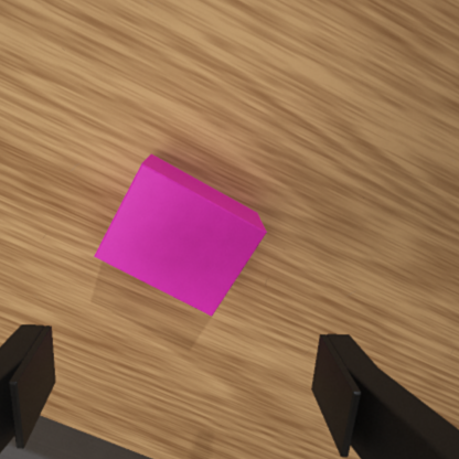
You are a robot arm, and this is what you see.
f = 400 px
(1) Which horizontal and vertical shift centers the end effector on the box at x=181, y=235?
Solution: It needs 0.3cm left and 1.8cm up.
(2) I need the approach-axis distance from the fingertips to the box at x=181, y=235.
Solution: Still 8.8cm.
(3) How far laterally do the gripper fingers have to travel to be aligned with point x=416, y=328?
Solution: Probably 16.4cm right.
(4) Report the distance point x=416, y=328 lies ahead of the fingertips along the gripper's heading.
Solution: 12.5cm forward.
